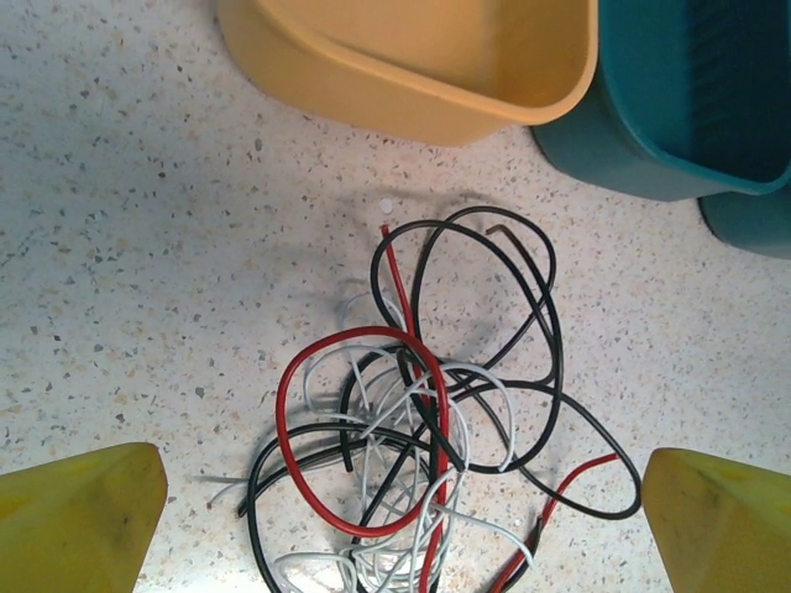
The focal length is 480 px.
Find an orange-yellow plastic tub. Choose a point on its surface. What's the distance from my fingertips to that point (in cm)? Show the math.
Where the fingertips would meet: at (401, 472), depth ≈ 9.3 cm
Orange-yellow plastic tub: at (467, 43), depth ≈ 25.8 cm
Ahead = object depth − fingertip depth = 25.8 − 9.3 = 16.5 cm
Right of the fingertips ≈ 3.8 cm
Down from the fingertips ≈ -17.0 cm
Total distance = √(ahead² + right² + down²) = √(16.5² + 3.8² + (-17.0)²) = 24.0 cm
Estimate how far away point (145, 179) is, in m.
0.184
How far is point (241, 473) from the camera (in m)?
0.189
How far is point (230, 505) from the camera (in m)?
0.186
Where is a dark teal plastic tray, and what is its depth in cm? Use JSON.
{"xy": [682, 116], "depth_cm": 33.2}
